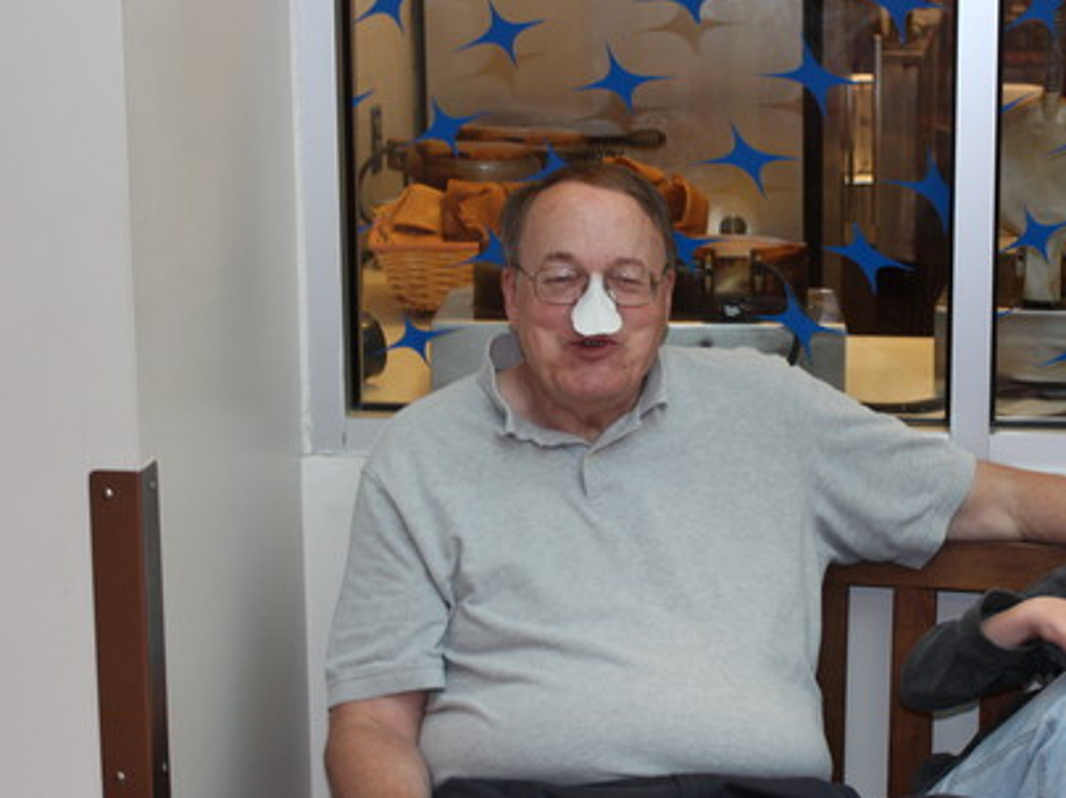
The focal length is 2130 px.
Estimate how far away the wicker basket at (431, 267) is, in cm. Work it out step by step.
Edges: (370, 246), (480, 246)
Actual span: about 14.0 cm
Span in pixels = 480 - 370 = 110 px
Distance = focal length * actual span / span in pixels = 2130 * 14.0 / 110 = 271.1 cm
